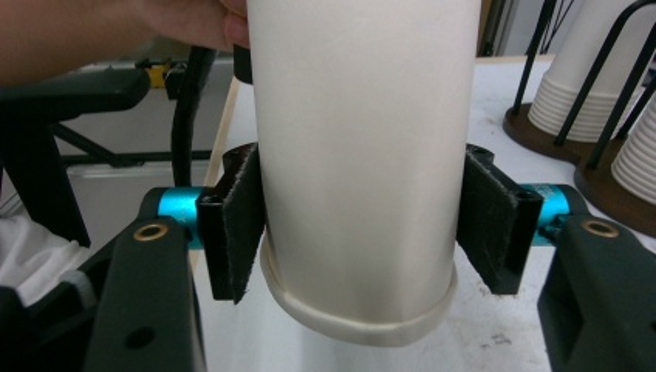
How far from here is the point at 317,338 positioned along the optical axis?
0.17m

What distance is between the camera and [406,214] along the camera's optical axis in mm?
78

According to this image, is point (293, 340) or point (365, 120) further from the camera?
point (293, 340)

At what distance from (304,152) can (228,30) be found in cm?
14.0

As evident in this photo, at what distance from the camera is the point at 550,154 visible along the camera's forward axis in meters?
0.30

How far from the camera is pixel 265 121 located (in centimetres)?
8.2

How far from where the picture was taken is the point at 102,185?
1.26m

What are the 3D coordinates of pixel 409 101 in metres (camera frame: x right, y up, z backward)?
(0.017, 0.018, -0.070)

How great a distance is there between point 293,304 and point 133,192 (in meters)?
1.34

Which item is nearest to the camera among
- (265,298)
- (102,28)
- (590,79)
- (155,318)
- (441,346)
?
(155,318)

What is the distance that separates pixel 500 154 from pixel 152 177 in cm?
130.0

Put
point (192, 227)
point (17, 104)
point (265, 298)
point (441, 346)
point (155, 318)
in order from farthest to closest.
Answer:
1. point (17, 104)
2. point (265, 298)
3. point (441, 346)
4. point (192, 227)
5. point (155, 318)

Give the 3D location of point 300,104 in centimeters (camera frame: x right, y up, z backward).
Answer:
(-0.6, 1.8, -7.3)

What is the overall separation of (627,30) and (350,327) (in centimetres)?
31.3

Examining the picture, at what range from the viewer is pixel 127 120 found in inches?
66.29

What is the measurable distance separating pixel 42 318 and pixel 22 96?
343 mm

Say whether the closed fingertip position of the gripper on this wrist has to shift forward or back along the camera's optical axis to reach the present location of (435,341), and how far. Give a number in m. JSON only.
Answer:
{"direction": "forward", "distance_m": 0.056}

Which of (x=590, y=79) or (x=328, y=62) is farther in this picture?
(x=590, y=79)

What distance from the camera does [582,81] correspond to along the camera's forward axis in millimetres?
278

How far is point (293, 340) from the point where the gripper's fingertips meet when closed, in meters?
0.10

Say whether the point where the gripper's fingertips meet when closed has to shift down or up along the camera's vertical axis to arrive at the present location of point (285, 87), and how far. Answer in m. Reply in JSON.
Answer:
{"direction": "up", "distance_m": 0.028}

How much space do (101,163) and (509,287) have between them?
5.284 ft

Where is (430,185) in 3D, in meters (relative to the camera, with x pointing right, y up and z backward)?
(0.024, 0.000, -0.079)

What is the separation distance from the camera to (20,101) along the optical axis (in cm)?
30.2

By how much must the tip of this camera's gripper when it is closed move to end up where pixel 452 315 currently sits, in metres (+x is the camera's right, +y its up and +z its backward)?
(0.058, -0.063, -0.068)

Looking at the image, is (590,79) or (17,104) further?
(17,104)

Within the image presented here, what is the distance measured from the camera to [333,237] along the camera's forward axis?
8.0cm
